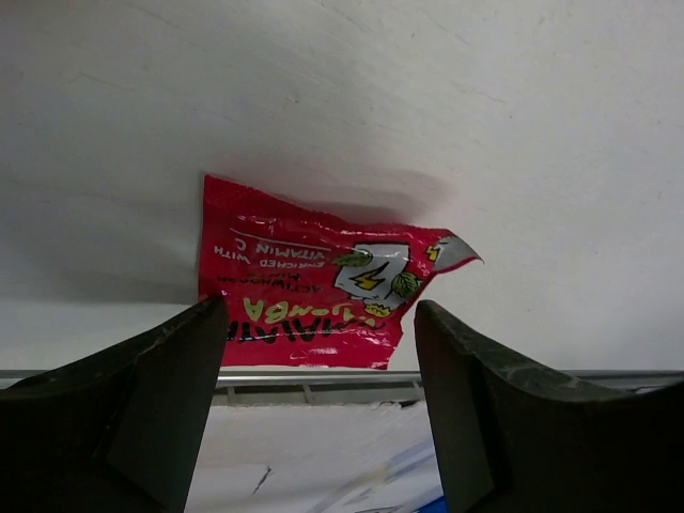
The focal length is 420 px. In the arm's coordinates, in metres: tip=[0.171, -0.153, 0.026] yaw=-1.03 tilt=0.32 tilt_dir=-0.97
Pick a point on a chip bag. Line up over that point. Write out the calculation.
Chip bag: pixel (319, 288)
Where the gripper would land: (315, 297)
Error right in the picture ≈ 0.002 m
Error up in the picture ≈ 0.007 m
Picture right, in the arm's axes = (cos(yaw), sin(yaw)) = (cos(-1.03), sin(-1.03)) = (0.515, -0.857)
Picture up, in the arm's axes = (-sin(yaw), cos(yaw)) = (0.857, 0.515)
Move = error right × picture right + error up × picture up = 0.002 × (0.515, -0.857) + 0.007 × (0.857, 0.515) = (0.007, 0.002) m
New position = tip + move = (0.171, -0.153) + (0.007, 0.002) = (0.178, -0.151) m
Length of the move = √(0.007² + 0.002²) = 0.007 m
Lined up before moving (within 0.02 m)? 0.007 < 0.02, so yes
